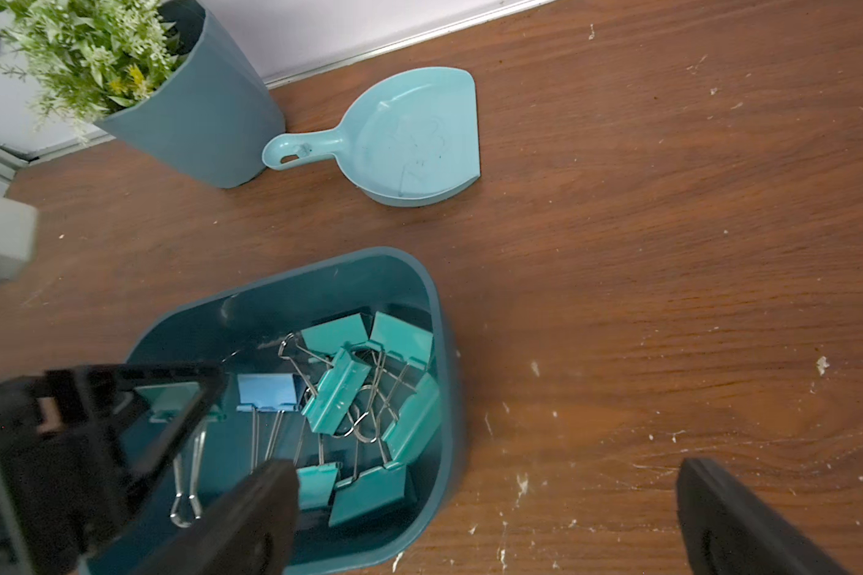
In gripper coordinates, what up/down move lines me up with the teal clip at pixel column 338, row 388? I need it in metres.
Down 0.127 m.
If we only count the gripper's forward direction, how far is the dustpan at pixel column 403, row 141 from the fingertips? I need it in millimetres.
About 341 mm.
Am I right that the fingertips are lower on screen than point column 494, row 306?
Yes.
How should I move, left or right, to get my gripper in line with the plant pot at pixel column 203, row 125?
Left.
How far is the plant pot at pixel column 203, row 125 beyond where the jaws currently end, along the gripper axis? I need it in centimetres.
About 31.2 cm.
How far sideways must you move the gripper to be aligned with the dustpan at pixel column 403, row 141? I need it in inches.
Left 2.4 in.
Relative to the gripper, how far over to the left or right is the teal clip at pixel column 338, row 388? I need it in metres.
Left 0.090 m.
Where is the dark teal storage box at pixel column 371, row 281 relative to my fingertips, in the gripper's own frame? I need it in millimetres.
Left 68 mm, down 67 mm, forward 196 mm.
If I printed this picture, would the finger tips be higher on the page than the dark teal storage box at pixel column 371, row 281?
No.
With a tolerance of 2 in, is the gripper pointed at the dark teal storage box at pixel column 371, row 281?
No.
